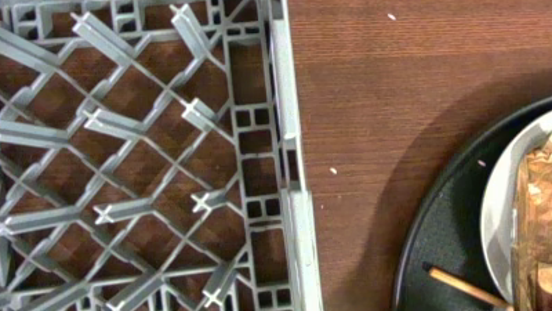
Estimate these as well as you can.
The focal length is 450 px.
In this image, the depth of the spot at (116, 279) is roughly 13.2 inches.
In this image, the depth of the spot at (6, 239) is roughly 13.4 inches.
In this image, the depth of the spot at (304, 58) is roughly 14.0 inches.
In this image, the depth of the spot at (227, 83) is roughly 13.6 inches.
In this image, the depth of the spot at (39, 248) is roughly 13.4 inches.
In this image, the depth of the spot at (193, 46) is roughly 12.4 inches.
